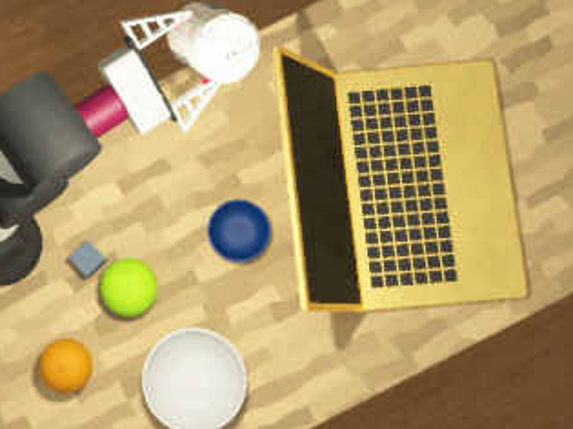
Going straight from the bowl at (239, 231) to pixel (386, 200) covers 20 cm.
Going straight from the laptop at (397, 186) to the jar at (215, 42) covers 45 cm.
For the jar at (215, 42) versus the laptop at (397, 186), the deeper object is the laptop.
Measured from the camera, the bowl at (239, 231) is 161 cm away.
